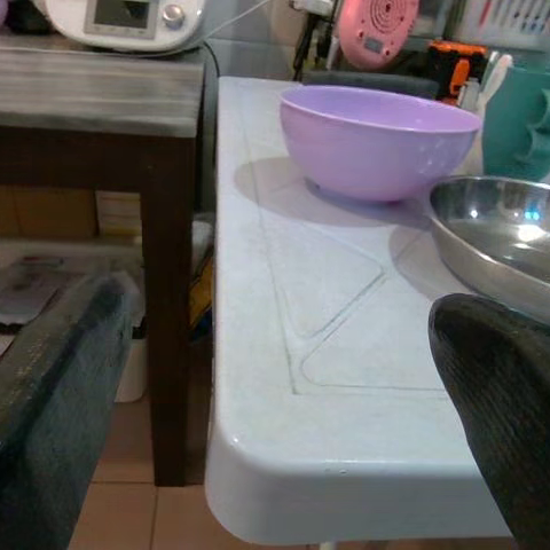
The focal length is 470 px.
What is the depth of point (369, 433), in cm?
16.1
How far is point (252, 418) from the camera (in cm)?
16.2
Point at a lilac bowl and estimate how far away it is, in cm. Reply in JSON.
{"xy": [377, 138], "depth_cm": 27.5}
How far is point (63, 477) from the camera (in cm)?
6.8
